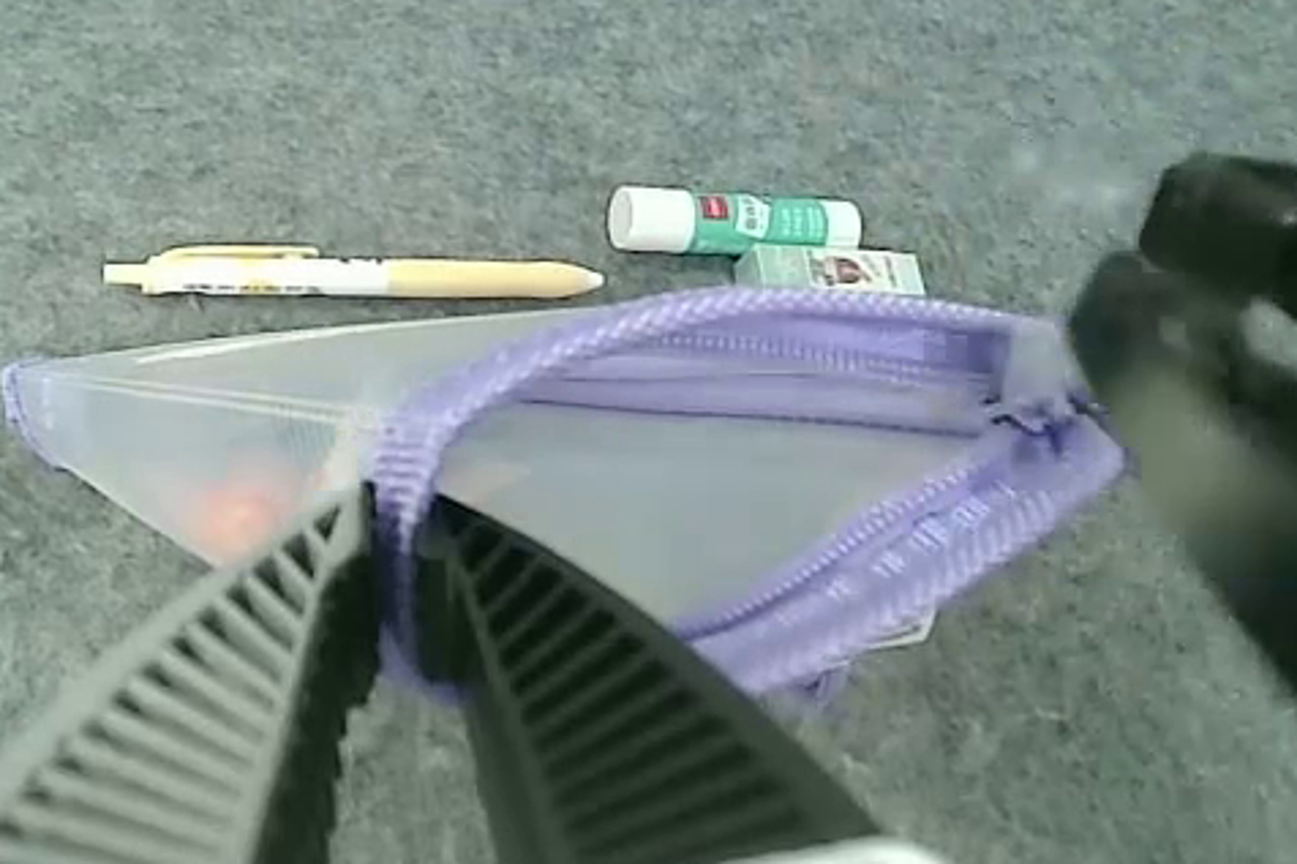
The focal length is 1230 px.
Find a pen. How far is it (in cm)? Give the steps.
Location: (219, 268)
Endpoints: (104, 267), (600, 275)
Apparent size = √((600 − 104)² + (275 − 267)²) = 496 px
Physical size ≈ 14.5 cm
Depth = focal length × physical size ÷ apparent size = 1230 × 14.5 ÷ 496 = 36.0 cm
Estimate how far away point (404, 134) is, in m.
0.386
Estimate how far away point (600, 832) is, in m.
0.086
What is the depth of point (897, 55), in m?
0.464
